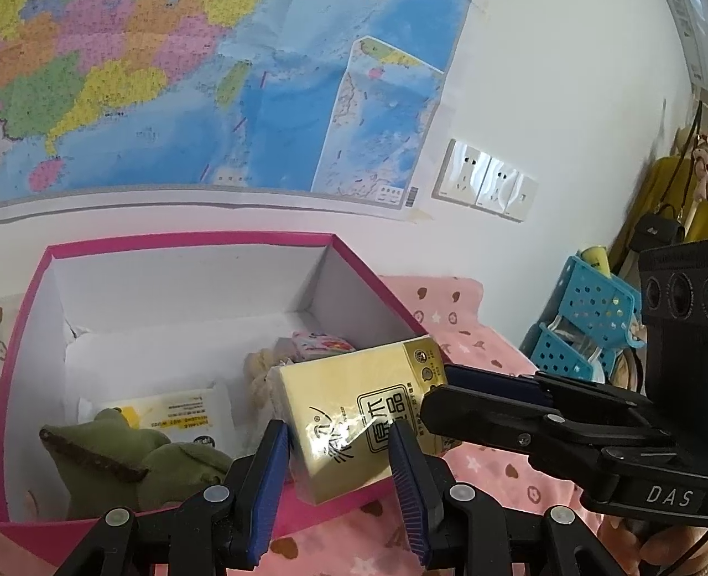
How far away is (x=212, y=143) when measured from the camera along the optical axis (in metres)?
0.262

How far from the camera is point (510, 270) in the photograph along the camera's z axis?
0.614 meters

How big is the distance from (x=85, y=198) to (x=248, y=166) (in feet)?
0.499

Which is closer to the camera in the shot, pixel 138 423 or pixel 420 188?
pixel 138 423

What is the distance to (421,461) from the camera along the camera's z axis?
84 millimetres

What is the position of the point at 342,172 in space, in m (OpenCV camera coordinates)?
(-0.011, -0.122, 0.346)

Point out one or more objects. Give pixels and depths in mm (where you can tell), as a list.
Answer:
- wipes pack (185, 417): 205 mm
- blue perforated basket (588, 311): 701 mm
- map (174, 75): 211 mm
- yellow tissue pack (368, 412): 119 mm
- green plush toy (118, 460): 123 mm
- pink box (30, 311)

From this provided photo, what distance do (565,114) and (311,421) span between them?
0.638 m

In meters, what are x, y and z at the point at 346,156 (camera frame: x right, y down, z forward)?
(-0.007, -0.137, 0.337)

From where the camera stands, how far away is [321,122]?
0.303 metres

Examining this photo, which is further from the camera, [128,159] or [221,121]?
[221,121]

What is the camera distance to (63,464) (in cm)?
10.5

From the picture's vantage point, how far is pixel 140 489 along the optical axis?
0.385 feet

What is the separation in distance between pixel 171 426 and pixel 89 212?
199mm

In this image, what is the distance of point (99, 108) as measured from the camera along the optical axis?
18.9cm

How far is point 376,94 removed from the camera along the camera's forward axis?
0.313 meters

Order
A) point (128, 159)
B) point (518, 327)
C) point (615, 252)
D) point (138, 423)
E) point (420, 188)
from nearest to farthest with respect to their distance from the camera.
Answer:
point (138, 423) → point (128, 159) → point (420, 188) → point (518, 327) → point (615, 252)

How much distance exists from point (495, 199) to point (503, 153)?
0.074 metres
